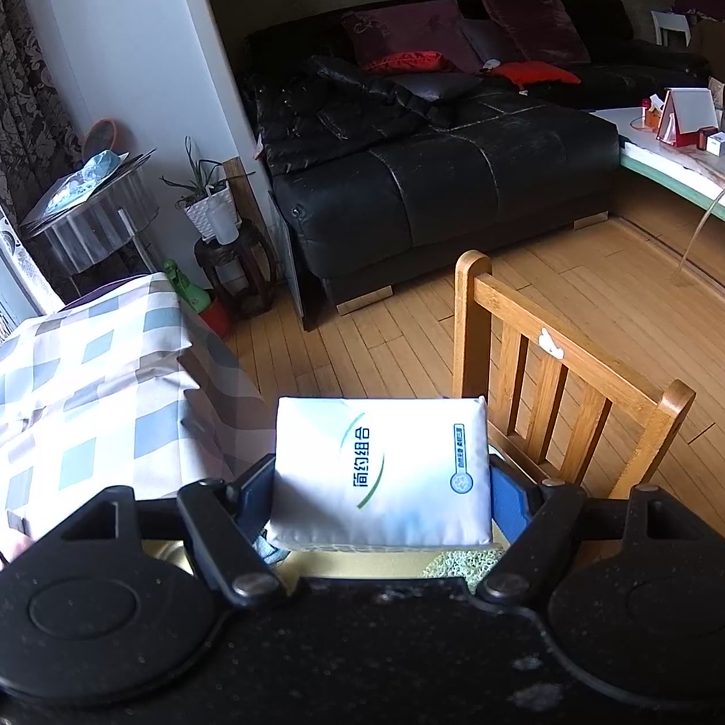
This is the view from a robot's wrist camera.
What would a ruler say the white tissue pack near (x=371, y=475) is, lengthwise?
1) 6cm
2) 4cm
1) 6cm
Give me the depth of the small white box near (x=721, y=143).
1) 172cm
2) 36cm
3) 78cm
3) 78cm
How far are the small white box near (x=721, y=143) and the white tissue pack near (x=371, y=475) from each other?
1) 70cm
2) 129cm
2) 129cm
